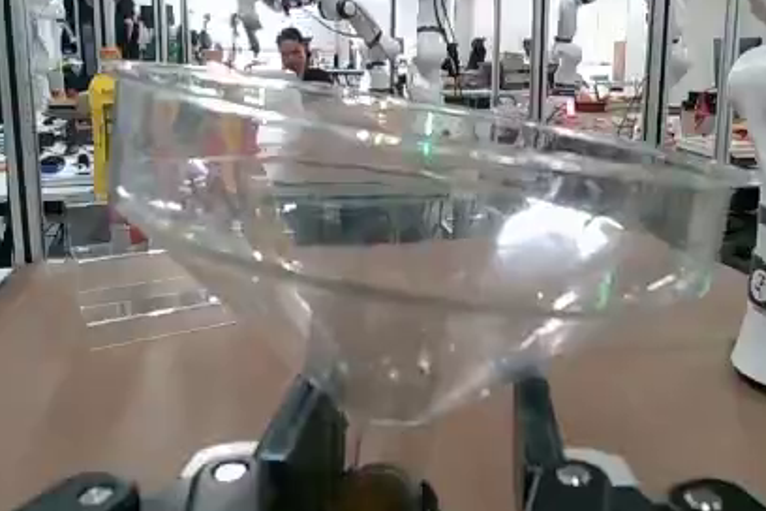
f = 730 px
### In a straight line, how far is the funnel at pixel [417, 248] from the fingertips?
64 millimetres

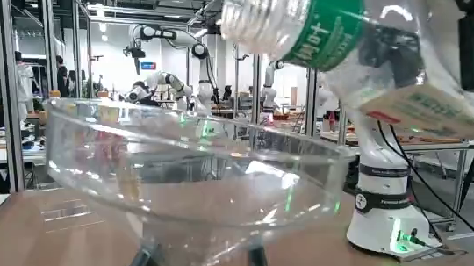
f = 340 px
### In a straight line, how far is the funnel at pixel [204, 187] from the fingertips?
63 millimetres

